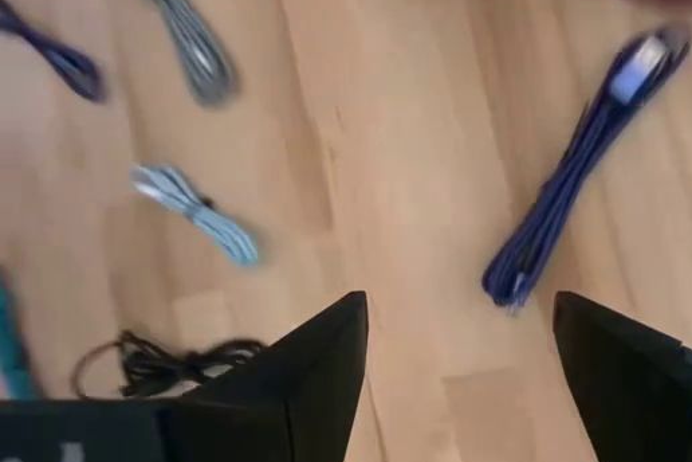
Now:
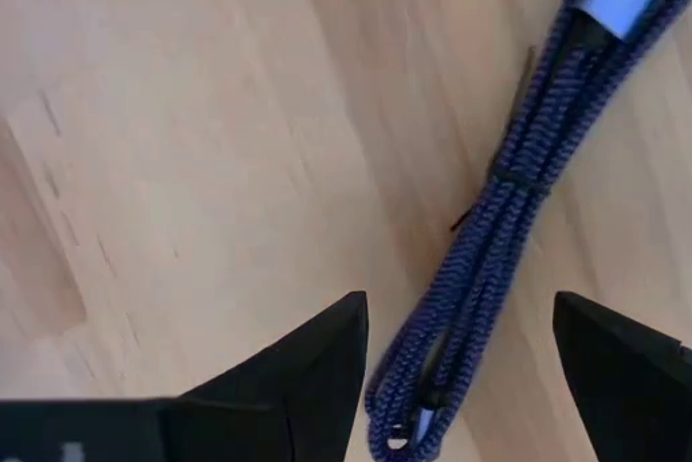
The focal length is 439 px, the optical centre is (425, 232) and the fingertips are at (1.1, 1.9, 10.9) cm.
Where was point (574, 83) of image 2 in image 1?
[603, 122]
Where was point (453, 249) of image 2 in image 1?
[537, 202]
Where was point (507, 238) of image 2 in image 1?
[565, 197]
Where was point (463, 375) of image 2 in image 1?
[537, 266]
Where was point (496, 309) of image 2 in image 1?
[558, 236]
